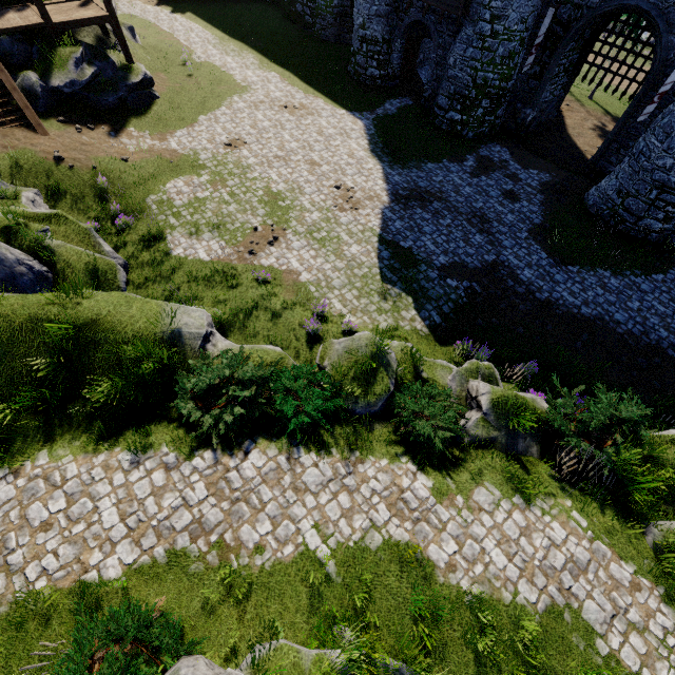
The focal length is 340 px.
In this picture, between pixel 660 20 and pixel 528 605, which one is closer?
pixel 528 605

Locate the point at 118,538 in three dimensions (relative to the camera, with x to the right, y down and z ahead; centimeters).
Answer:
(-413, 380, 638)

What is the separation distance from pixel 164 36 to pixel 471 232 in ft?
94.2

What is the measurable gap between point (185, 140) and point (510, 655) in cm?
2391

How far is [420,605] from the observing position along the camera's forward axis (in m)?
6.52

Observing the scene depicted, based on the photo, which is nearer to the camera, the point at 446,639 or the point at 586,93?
the point at 446,639

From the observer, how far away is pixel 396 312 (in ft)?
42.9

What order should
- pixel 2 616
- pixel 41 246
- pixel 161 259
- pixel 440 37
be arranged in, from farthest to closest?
pixel 440 37
pixel 161 259
pixel 41 246
pixel 2 616

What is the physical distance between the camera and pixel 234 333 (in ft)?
38.2

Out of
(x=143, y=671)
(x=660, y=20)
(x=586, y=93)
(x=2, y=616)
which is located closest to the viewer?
(x=143, y=671)

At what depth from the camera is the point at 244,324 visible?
1187 cm

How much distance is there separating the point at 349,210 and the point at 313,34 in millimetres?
23243

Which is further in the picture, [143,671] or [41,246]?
[41,246]

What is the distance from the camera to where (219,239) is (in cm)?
1470

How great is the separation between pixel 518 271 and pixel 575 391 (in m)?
7.69

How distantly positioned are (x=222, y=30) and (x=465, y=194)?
2636 cm

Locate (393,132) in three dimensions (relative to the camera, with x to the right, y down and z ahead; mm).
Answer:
(3519, -12793, 21047)

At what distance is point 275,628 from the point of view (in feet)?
18.9

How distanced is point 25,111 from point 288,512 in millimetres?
20793

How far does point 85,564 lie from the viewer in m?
6.08

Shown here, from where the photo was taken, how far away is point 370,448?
818cm

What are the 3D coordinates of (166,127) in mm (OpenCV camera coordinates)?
(-9815, -12050, 19328)

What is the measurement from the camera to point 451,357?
41.2ft
